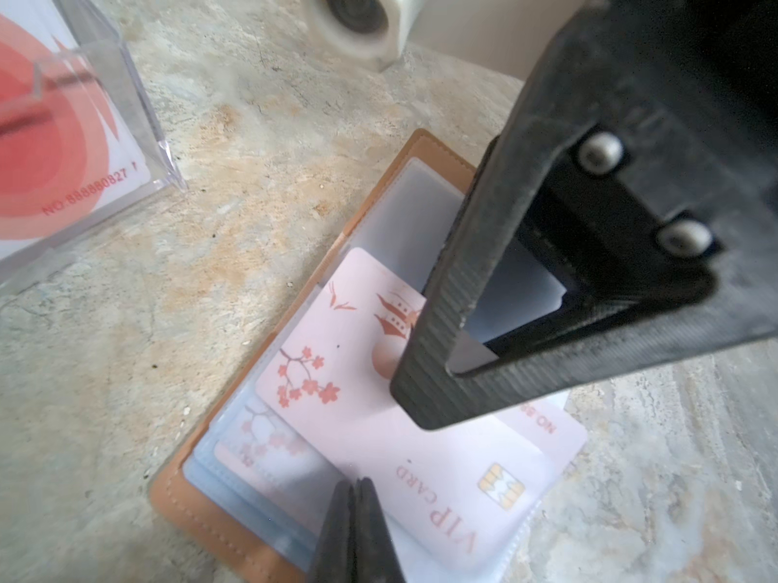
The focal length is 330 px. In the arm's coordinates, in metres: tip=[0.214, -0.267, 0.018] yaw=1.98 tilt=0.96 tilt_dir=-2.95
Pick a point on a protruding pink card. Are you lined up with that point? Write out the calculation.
Protruding pink card: pixel (387, 443)
Where the gripper would land if lowered straight down: (347, 490)
Error right in the image ≈ 0.010 m
Error up in the image ≈ 0.012 m
Image right, in the arm's axes = (cos(yaw), sin(yaw)) = (cos(1.98), sin(1.98)) = (-0.398, 0.917)
Image up, in the arm's axes = (-sin(yaw), cos(yaw)) = (-0.917, -0.398)
Move = error right · image right + error up · image up = 0.010 · (-0.398, 0.917) + 0.012 · (-0.917, -0.398) = (-0.015, 0.004) m
Goal = tip + move = (0.214, -0.267) + (-0.015, 0.004) = (0.199, -0.263) m
Length of the move = √((-0.015)² + 0.004²) = 0.016 m
Lined up (within 0.02 m)? 0.016 < 0.02, so yes
